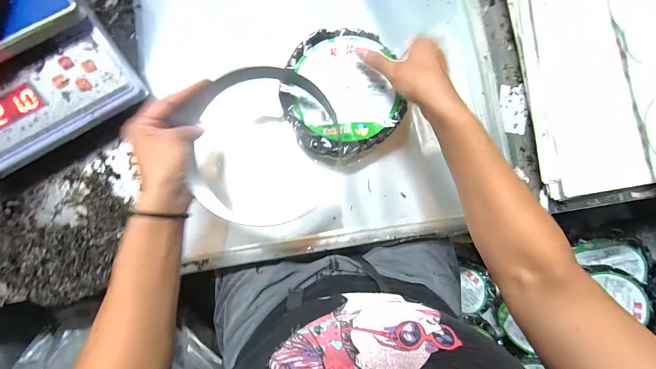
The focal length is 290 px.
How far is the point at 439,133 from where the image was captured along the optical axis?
0.345 meters

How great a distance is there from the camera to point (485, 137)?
1.029 ft

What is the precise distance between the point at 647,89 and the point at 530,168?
0.765ft

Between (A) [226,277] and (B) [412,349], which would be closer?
(B) [412,349]

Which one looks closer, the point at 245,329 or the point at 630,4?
the point at 245,329

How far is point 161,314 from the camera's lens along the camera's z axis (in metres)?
0.301

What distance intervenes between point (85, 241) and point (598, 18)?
3.081ft

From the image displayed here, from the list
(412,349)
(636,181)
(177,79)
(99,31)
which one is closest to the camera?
(412,349)

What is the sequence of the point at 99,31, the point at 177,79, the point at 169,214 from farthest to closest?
the point at 177,79, the point at 99,31, the point at 169,214

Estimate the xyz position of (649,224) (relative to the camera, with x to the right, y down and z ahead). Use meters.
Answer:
(0.878, 0.108, 0.794)

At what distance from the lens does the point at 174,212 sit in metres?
0.309

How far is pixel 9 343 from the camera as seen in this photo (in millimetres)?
635

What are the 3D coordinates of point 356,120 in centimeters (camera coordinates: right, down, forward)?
(3.9, -8.8, 40.2)

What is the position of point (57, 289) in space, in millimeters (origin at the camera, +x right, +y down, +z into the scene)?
(-370, 144, 399)

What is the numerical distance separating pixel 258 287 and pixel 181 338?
0.567 metres

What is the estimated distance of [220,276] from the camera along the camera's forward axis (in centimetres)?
47.8

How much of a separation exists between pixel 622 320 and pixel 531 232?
0.094 metres

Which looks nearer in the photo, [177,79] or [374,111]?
[374,111]

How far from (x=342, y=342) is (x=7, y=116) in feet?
1.606

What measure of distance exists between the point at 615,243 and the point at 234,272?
0.920 meters

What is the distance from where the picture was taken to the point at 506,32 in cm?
50.9

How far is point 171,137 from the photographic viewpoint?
0.305 meters

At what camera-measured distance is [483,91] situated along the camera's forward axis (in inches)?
19.71
